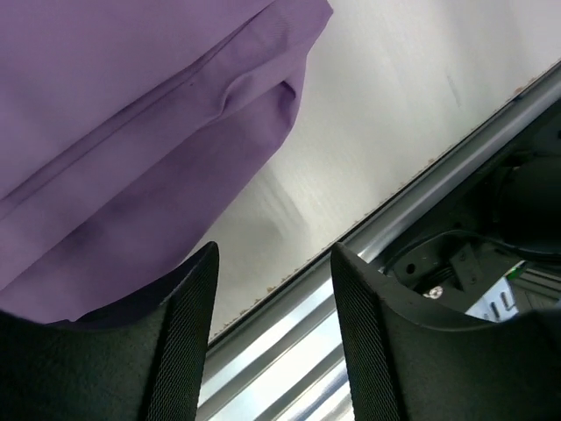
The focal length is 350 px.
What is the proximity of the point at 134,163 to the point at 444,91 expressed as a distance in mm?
176

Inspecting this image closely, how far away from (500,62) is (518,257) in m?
0.12

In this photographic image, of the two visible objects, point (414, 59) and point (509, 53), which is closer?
point (414, 59)

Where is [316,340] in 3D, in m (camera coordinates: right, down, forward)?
(0.020, 0.073, 0.197)

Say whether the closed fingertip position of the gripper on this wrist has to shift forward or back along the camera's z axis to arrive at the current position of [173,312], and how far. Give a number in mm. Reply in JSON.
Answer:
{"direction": "back", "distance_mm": 62}

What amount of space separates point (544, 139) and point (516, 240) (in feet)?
0.25

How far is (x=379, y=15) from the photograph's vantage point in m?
0.18

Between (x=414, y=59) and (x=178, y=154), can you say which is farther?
(x=414, y=59)

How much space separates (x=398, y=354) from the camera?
71 millimetres

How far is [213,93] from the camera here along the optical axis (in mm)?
143

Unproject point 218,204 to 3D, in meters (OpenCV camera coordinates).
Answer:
(-0.029, -0.004, 0.161)

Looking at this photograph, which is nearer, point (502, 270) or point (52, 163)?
point (52, 163)

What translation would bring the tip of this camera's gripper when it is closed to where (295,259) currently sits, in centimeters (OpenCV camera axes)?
(1.1, 0.7, 3.6)

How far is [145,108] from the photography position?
13.5cm

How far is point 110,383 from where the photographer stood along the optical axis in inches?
2.32

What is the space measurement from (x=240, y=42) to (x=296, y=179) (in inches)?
2.71

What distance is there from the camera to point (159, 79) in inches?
5.24

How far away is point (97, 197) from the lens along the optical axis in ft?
0.44

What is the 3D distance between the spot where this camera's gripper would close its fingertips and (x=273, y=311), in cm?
5.1

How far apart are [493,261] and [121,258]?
0.720ft

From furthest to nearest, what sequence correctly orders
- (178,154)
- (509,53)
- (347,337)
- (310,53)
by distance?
(509,53)
(310,53)
(178,154)
(347,337)

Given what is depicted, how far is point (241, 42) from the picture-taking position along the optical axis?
144 mm

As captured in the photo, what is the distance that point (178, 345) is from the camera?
9.2 cm

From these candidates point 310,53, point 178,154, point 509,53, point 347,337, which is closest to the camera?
point 347,337

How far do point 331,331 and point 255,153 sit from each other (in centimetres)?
11.1

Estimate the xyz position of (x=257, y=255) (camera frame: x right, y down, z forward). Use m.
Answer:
(-0.012, 0.022, 0.177)

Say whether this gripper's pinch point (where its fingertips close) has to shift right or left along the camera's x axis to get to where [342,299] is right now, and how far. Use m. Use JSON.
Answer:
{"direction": "right", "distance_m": 0.027}
